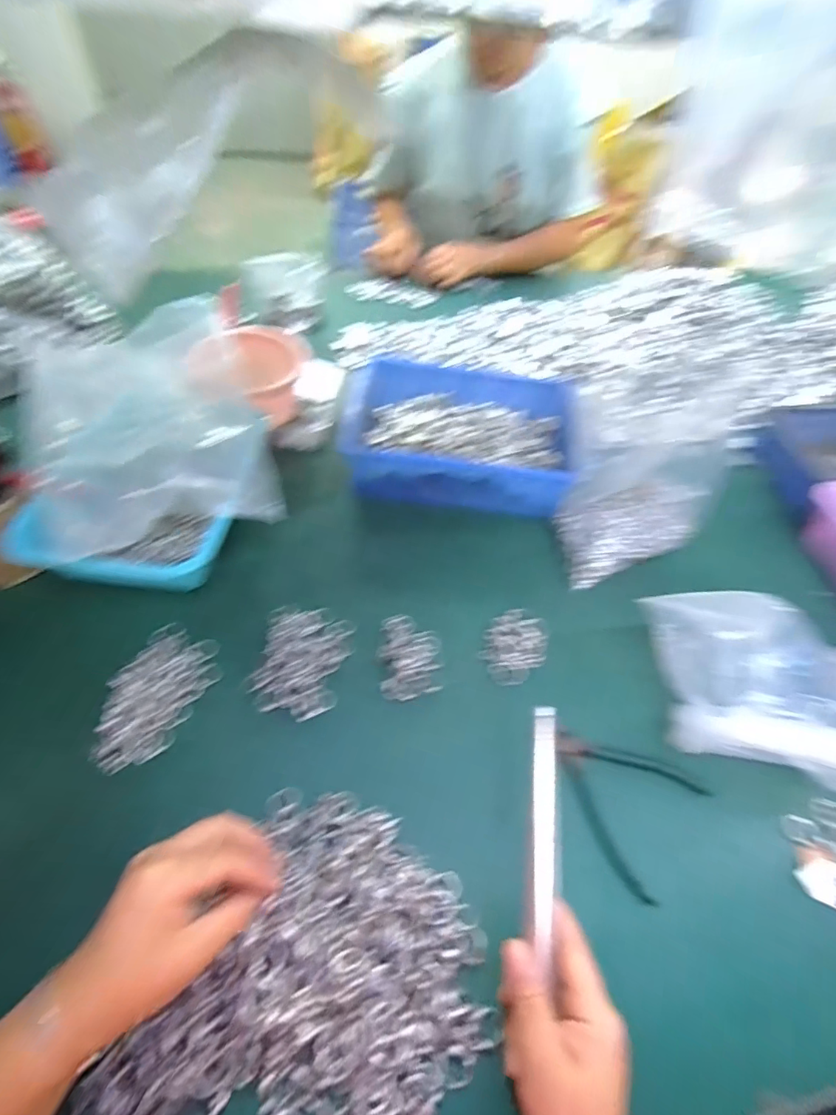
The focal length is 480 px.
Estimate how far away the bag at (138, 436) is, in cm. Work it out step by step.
Edges: (22, 464), (275, 465)
Actual size ≈ 28.1 cm
Size in pixels = √((275 − 22)² + (465 − 464)²) = 253 px
Distance = focal length × actual size / size in pixels = 480 × 28.1 / 253 = 53.3 cm
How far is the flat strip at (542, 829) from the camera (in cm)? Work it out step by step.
Edges: (550, 707), (542, 977)
Actual size ≈ 18.0 cm
Size in pixels = √((550 − 542)² + (977 − 707)²) = 270 px
Distance = focal length × actual size / size in pixels = 480 × 18.0 / 270 = 32.0 cm
